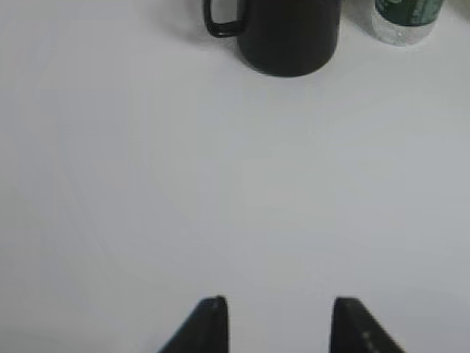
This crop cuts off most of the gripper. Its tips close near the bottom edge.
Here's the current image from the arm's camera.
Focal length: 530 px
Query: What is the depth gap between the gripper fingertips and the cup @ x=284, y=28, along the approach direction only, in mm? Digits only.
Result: 335
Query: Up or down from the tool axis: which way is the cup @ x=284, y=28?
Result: up
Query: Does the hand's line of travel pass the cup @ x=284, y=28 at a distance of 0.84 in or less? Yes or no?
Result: no
